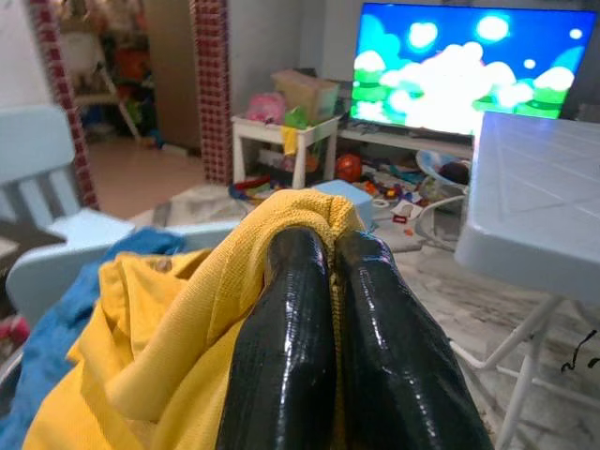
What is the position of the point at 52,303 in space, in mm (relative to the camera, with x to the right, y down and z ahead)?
(-308, 96, 463)

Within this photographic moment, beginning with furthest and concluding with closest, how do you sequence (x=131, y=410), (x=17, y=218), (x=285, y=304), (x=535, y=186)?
(x=17, y=218) > (x=535, y=186) > (x=131, y=410) > (x=285, y=304)

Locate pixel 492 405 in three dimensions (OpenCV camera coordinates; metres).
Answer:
(0.504, 0.480, 1.001)

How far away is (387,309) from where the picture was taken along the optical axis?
0.064m

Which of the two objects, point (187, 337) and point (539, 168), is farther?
point (539, 168)

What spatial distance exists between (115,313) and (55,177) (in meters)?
1.160

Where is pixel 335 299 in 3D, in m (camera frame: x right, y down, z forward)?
(0.007, 0.016, 0.083)

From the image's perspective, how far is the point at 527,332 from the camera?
0.792 meters

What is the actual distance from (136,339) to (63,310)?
20.9 cm

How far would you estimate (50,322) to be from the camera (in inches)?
14.45

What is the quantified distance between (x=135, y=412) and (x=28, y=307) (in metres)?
0.455

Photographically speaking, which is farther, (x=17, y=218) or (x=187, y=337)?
(x=17, y=218)

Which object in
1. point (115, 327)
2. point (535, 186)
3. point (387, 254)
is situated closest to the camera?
point (387, 254)

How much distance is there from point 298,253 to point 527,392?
36.07 inches

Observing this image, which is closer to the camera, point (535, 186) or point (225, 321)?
point (225, 321)

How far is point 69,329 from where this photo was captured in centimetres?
34.5

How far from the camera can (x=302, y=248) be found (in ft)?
0.267

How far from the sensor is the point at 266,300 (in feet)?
0.223

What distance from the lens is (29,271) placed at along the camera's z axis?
449mm

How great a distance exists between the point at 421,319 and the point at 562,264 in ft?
1.052

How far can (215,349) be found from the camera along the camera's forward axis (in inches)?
4.07

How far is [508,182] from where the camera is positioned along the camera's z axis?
446mm
